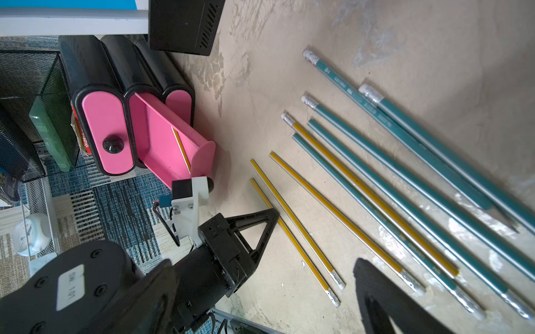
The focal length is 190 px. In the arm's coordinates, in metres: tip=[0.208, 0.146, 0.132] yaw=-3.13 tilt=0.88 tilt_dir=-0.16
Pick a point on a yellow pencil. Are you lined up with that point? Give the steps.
Yellow pencil: pixel (287, 209)
Where the gripper would land, going straight down: (366, 198)
Offset right in the picture ~ -0.093 m
Offset up in the picture ~ -0.053 m
Picture right, in the arm's axes = (cos(yaw), sin(yaw)) = (cos(-3.13), sin(-3.13)) = (-1.000, -0.012)
Picture up, in the arm's axes = (-sin(yaw), cos(yaw)) = (0.012, -1.000)
Move = offset right * picture right + offset up * picture up = -0.093 * (-1.000, -0.012) + (-0.053) * (0.012, -1.000) = (0.092, 0.054) m
Goal = tip + move = (0.208, 0.146) + (0.092, 0.054) = (0.300, 0.200) m
Length of the move = sqrt(0.092**2 + 0.054**2) = 0.107 m
Lined up (within 0.02 m)? 0.107 >= 0.02, so no
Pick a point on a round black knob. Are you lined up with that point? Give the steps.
Round black knob: pixel (114, 144)
Where the gripper would land, going straight down: (366, 198)
Offset right in the picture ~ -0.370 m
Offset up in the picture ~ 0.003 m
Picture right, in the arm's axes = (cos(yaw), sin(yaw)) = (cos(-3.13), sin(-3.13)) = (-1.000, -0.012)
Picture up, in the arm's axes = (-sin(yaw), cos(yaw)) = (0.012, -1.000)
Move = offset right * picture right + offset up * picture up = -0.370 * (-1.000, -0.012) + 0.003 * (0.012, -1.000) = (0.370, 0.001) m
Goal = tip + move = (0.208, 0.146) + (0.370, 0.001) = (0.578, 0.147) m
Length of the move = sqrt(0.370**2 + 0.001**2) = 0.370 m
Lined up (within 0.02 m)? 0.370 >= 0.02, so no
